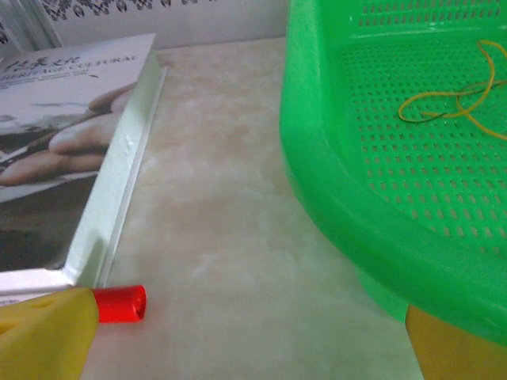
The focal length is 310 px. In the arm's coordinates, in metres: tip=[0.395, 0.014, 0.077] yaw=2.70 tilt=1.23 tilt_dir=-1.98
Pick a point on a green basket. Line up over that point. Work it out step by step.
Green basket: at (333, 182)
Spot straight below the gripper: (262, 368)
Error right in the image ≈ 0.024 m
Error up in the image ≈ 0.019 m
Image right, in the arm's axes = (cos(yaw), sin(yaw)) = (cos(2.70), sin(2.70)) = (-0.904, 0.427)
Image up, in the arm's axes = (-sin(yaw), cos(yaw)) = (-0.427, -0.904)
Move = error right × image right + error up × image up = 0.024 × (-0.904, 0.427) + 0.019 × (-0.427, -0.904) = (-0.030, -0.007) m
New position = tip + move = (0.395, 0.014) + (-0.030, -0.007) = (0.365, 0.007) m
Distance to move = √((-0.030)² + (-0.007)²) = 0.031 m
Lined up before moving (within 0.02 m)? 0.031 ≥ 0.02, so no
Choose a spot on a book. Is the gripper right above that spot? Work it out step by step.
Book: at (71, 150)
Spot straight below the gripper: (262, 368)
Error right in the image ≈ -0.119 m
Error up in the image ≈ 0.116 m
Image right, in the arm's axes = (cos(yaw), sin(yaw)) = (cos(2.70), sin(2.70)) = (-0.904, 0.427)
Image up, in the arm's axes = (-sin(yaw), cos(yaw)) = (-0.427, -0.904)
Move = error right × image right + error up × image up = -0.119 × (-0.904, 0.427) + 0.116 × (-0.427, -0.904) = (0.058, -0.156) m
New position = tip + move = (0.395, 0.014) + (0.058, -0.156) = (0.453, -0.142) m
Distance to move = √(0.058² + (-0.156)²) = 0.166 m
Lined up (within 0.02 m)? 0.166 ≥ 0.02, so no
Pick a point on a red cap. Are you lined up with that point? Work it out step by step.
Red cap: at (119, 304)
Spot straight below the gripper: (262, 368)
Error right in the image ≈ -0.069 m
Error up in the image ≈ 0.025 m
Image right, in the arm's axes = (cos(yaw), sin(yaw)) = (cos(2.70), sin(2.70)) = (-0.904, 0.427)
Image up, in the arm's axes = (-sin(yaw), cos(yaw)) = (-0.427, -0.904)
Move = error right × image right + error up × image up = -0.069 × (-0.904, 0.427) + 0.025 × (-0.427, -0.904) = (0.052, -0.052) m
New position = tip + move = (0.395, 0.014) + (0.052, -0.052) = (0.447, -0.038) m
Distance to move = √(0.052² + (-0.052)²) = 0.074 m
Lined up (within 0.02 m)? 0.074 ≥ 0.02, so no
